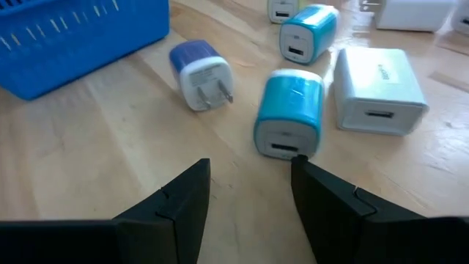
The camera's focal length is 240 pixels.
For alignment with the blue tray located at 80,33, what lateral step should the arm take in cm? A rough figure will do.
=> left by 12 cm
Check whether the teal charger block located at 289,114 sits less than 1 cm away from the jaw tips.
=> no
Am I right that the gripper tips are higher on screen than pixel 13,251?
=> yes
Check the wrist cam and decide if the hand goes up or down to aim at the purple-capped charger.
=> up
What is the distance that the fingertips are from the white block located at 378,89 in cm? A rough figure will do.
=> around 7 cm
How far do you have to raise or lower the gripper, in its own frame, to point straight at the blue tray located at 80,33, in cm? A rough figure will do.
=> up by 6 cm
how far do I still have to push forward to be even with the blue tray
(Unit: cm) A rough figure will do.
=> around 8 cm
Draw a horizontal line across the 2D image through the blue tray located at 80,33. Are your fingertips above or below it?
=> below
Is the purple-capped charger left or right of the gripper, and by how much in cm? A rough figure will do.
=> left by 3 cm
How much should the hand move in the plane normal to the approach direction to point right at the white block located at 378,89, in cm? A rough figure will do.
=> right by 6 cm / up by 3 cm
